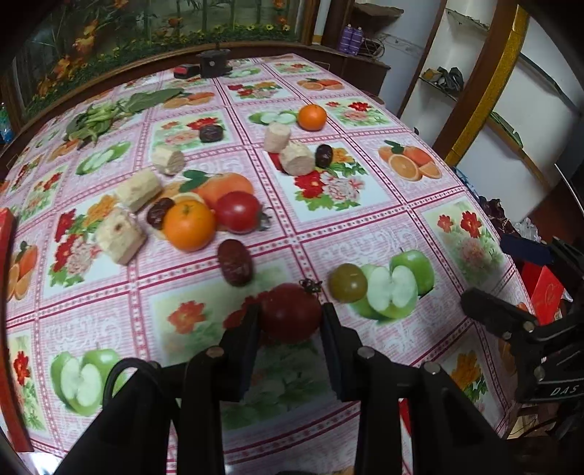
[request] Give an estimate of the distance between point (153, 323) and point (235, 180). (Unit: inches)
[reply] It's about 5.3 in.
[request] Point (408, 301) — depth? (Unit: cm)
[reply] Roughly 14.9 cm from the viewpoint.
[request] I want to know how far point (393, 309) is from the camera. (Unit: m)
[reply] Maybe 0.145 m.
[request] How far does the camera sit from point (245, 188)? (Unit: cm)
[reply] Close to 18.4 cm.
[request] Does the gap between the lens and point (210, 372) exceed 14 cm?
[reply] nope
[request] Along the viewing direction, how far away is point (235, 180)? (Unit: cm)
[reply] That's 18.7 cm.
